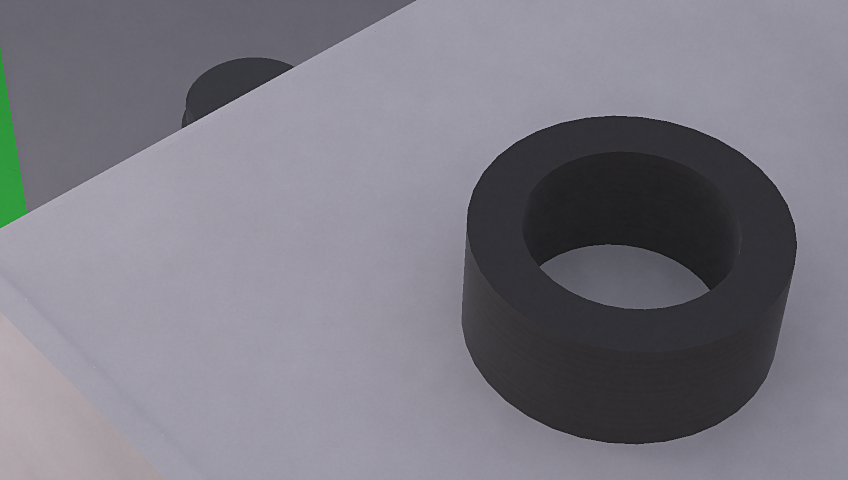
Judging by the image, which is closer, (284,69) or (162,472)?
(162,472)

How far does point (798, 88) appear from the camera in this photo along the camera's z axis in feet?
2.767

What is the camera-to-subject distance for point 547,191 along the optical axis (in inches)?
29.24

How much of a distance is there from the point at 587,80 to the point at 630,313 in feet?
0.580

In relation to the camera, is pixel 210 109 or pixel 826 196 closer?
pixel 826 196

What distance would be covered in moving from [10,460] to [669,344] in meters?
0.290

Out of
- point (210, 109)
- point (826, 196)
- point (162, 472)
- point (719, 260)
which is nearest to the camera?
point (162, 472)

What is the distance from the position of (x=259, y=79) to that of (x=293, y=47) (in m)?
0.240

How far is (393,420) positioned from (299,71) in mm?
185

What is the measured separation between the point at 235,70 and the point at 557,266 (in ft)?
1.849

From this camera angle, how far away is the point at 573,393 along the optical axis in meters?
0.700

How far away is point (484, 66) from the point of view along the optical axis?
0.848m

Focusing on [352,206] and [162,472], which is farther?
[352,206]

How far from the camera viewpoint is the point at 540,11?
87.3 cm

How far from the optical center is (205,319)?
74.8 centimetres

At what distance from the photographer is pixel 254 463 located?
704 millimetres

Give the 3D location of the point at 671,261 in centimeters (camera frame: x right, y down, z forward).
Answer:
(9.2, 0.8, 77.4)

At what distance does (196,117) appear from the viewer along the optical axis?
1.266m

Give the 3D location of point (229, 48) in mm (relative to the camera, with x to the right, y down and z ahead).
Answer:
(-142, -140, 1526)

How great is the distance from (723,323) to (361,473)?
131mm

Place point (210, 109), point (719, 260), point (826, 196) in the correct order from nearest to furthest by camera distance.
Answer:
point (719, 260) → point (826, 196) → point (210, 109)

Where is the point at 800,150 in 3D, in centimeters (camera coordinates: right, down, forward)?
(14.8, -3.5, 81.8)

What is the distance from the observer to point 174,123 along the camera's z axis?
1.468 meters
